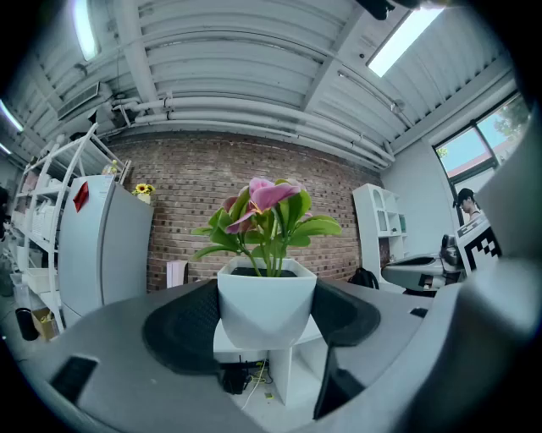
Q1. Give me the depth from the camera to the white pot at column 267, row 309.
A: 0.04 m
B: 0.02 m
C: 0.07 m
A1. C

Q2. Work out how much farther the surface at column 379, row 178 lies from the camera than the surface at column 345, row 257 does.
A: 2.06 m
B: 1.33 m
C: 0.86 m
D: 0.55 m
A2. C

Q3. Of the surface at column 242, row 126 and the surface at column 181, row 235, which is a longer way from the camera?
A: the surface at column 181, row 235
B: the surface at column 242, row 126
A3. B

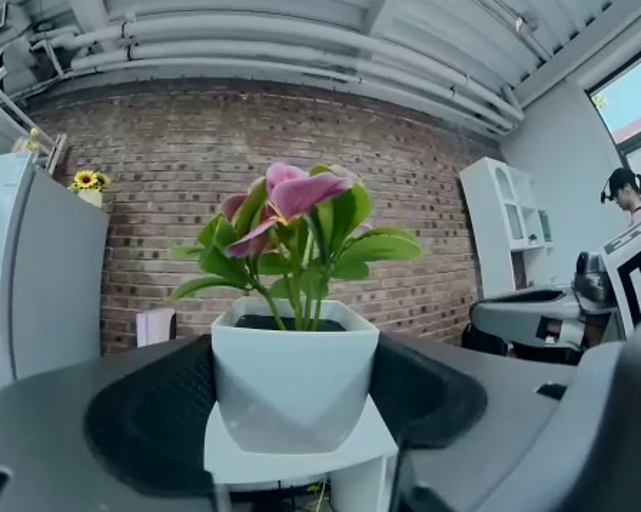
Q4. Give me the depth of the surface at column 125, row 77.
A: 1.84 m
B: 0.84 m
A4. B

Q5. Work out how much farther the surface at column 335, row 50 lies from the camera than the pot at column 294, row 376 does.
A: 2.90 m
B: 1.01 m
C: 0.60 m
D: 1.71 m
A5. B

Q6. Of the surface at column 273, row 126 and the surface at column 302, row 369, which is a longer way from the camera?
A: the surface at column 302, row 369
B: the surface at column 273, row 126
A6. B

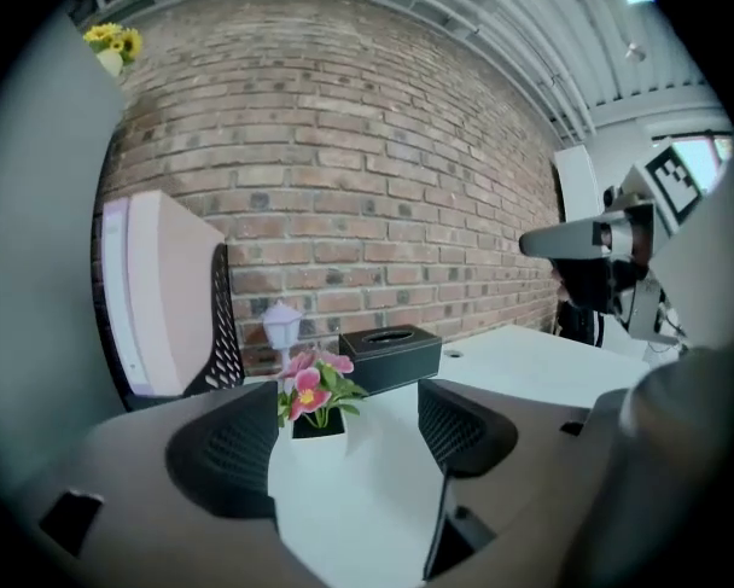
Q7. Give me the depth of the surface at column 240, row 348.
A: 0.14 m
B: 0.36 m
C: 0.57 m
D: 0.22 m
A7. B

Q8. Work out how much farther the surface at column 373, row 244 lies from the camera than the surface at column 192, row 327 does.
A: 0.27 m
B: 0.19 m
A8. A

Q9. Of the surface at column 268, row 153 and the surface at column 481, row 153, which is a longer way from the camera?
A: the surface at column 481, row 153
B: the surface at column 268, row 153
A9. A

